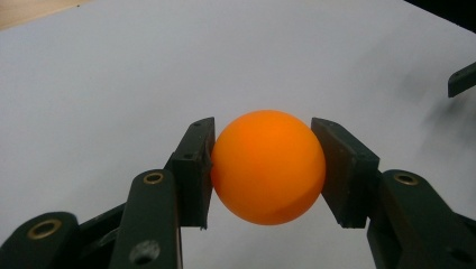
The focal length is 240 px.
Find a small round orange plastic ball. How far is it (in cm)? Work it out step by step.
Position in the image: (268, 170)
Opposite edges: (212, 167), (325, 167)
Span in the image = 325 − 212 = 113 px
Actual span ≈ 3.9 cm
Depth = focal length × actual span / span in the image = 240 × 3.9 / 113 = 8.3 cm
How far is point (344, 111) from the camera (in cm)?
25.0
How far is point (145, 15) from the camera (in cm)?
29.8
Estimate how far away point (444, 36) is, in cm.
34.7
